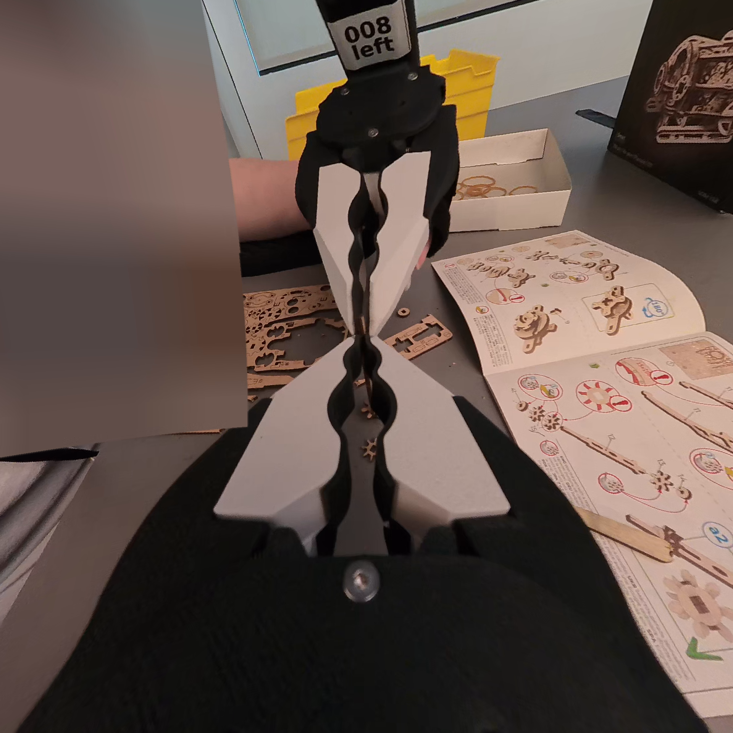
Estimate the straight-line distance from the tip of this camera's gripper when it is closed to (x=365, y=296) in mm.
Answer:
24

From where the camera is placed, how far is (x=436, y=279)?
28.8cm

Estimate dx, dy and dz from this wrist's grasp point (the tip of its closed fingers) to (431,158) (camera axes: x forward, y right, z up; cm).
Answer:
(0.8, 3.6, 9.6)

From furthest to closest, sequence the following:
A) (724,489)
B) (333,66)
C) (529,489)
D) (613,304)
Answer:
(333,66), (613,304), (724,489), (529,489)

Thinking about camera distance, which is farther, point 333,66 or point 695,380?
point 333,66

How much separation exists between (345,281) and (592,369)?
16.3 cm

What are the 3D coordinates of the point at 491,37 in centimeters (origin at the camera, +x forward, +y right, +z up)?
(206.6, 84.2, 220.9)

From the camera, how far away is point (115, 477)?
0.689ft

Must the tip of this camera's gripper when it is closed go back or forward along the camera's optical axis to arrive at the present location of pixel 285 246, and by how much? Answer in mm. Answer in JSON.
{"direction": "forward", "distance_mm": 196}

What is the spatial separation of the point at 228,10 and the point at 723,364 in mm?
3010

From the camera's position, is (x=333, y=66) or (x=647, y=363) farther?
(x=333, y=66)

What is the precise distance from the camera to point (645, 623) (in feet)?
0.390

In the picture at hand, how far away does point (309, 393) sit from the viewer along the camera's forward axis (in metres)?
0.098

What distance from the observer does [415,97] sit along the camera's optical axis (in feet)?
0.560

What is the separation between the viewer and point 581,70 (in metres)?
2.197

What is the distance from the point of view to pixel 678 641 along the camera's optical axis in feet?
0.375

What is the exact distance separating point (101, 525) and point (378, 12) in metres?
0.321

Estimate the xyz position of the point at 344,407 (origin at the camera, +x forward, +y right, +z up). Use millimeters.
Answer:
(106, -8, -14)

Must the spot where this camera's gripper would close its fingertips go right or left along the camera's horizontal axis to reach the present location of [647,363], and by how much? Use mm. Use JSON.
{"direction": "right", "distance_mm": 174}

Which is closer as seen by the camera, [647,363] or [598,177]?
[647,363]

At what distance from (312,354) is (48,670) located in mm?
215

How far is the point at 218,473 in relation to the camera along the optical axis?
0.238ft

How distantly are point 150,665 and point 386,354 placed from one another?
9.6 cm

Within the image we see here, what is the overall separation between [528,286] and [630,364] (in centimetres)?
8.4

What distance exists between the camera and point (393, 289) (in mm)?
152

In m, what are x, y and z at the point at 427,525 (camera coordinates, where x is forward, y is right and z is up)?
(0.067, 0.013, -0.035)

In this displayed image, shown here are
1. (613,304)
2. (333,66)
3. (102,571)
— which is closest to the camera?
(102,571)
